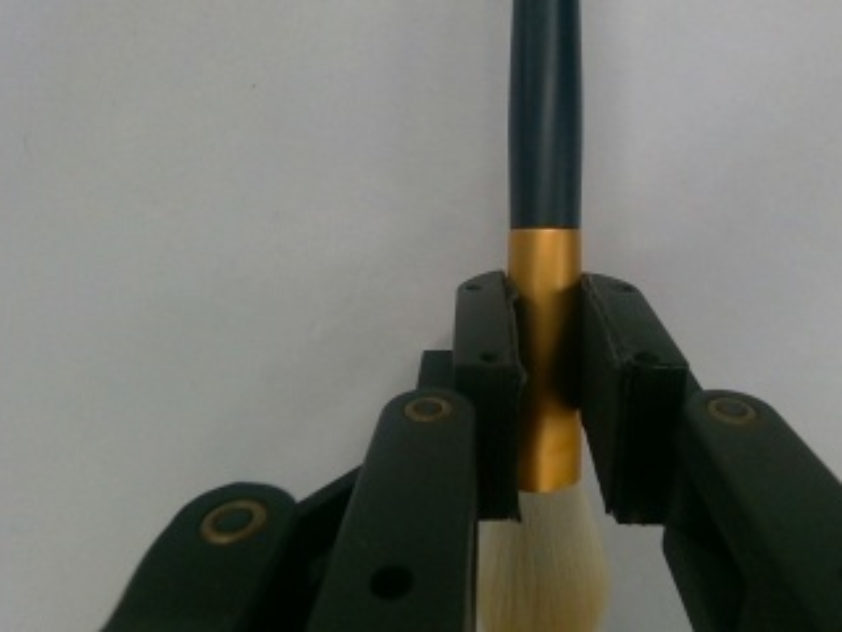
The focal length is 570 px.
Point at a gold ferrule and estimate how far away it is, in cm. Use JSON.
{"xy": [543, 246], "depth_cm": 8.9}
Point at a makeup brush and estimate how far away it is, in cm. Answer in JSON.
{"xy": [543, 572], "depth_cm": 9.2}
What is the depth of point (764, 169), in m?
0.133
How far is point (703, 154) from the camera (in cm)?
13.1
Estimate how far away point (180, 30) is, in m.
0.121
